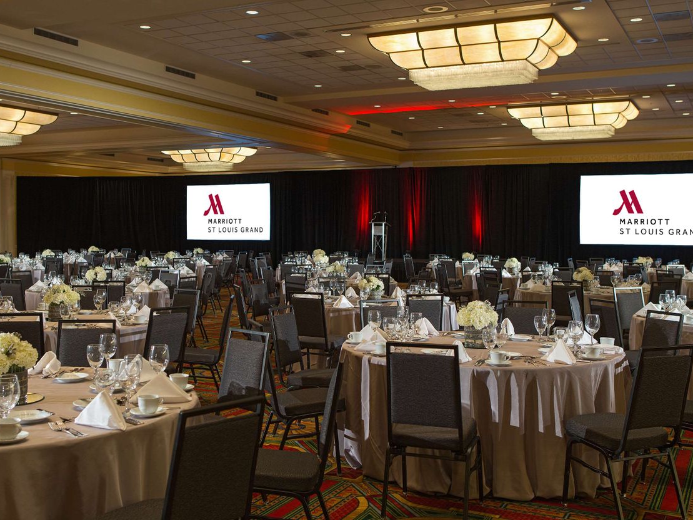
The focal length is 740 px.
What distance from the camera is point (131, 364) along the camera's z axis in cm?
311

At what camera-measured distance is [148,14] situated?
7488 mm

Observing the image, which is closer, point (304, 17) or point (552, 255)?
point (304, 17)

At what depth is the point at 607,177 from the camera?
17.9 meters

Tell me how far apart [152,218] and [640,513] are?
21.7m

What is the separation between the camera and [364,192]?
21.3 metres

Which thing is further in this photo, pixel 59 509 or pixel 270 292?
pixel 270 292

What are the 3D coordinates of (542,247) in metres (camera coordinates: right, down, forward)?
(4.96, -0.31, 18.92)

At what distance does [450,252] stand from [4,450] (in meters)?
17.9

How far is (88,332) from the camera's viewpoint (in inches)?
181

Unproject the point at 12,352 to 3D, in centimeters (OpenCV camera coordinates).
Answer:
(-141, 39, 311)

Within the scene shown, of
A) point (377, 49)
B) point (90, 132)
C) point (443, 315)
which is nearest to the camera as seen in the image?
point (443, 315)

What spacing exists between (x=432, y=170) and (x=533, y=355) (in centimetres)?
1592

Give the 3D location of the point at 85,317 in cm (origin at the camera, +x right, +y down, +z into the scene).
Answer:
(-220, 49, 624)

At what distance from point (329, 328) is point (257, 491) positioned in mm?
4211

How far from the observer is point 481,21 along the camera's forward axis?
8418mm

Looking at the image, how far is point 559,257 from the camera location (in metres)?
18.6

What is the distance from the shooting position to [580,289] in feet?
29.0

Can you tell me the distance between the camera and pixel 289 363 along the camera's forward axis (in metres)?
5.46

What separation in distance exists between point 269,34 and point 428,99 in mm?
4493

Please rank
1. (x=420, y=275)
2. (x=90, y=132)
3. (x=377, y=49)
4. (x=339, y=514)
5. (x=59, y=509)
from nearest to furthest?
1. (x=59, y=509)
2. (x=339, y=514)
3. (x=377, y=49)
4. (x=420, y=275)
5. (x=90, y=132)

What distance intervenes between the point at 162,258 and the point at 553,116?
31.0 feet
